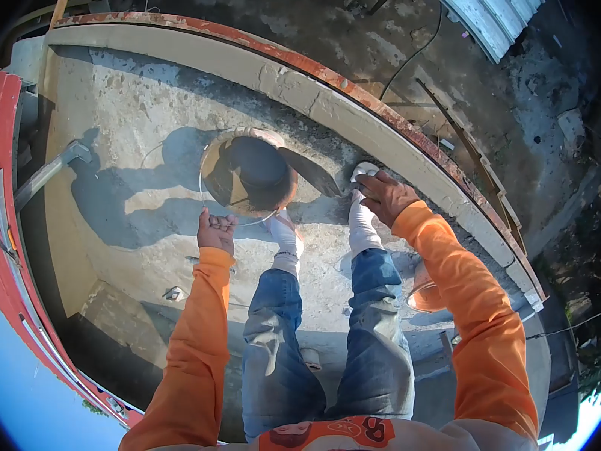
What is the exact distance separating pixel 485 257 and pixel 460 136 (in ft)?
4.725

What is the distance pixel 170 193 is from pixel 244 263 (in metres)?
0.471

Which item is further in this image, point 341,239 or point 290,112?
point 341,239

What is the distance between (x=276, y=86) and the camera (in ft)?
1.446

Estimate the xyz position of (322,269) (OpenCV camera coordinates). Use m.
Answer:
(0.097, 0.197, 1.013)

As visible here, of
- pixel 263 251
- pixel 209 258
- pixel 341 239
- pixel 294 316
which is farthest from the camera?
pixel 263 251

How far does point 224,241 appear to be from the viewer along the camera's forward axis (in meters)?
0.458

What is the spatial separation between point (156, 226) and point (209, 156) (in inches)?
27.77

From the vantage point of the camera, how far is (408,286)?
1.012 meters

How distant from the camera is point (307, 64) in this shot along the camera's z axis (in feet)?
1.470

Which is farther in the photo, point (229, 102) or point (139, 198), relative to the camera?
point (139, 198)

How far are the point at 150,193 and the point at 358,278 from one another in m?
0.901

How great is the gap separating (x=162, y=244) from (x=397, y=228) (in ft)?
3.909

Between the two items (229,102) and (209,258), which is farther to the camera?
(229,102)

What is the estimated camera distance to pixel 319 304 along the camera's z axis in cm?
122.4

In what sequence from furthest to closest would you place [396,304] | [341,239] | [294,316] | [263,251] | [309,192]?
[263,251]
[341,239]
[309,192]
[294,316]
[396,304]

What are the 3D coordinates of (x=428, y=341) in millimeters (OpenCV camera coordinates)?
(1029, 923, 1466)

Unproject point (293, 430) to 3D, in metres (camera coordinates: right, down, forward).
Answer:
(-0.009, 0.253, 0.201)

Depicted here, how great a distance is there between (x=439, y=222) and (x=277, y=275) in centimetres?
45.8

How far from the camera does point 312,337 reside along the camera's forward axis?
5.176 ft

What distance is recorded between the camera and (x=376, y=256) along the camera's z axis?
54.9 centimetres

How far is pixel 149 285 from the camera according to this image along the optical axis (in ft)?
4.999

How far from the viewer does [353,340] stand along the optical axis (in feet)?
1.438
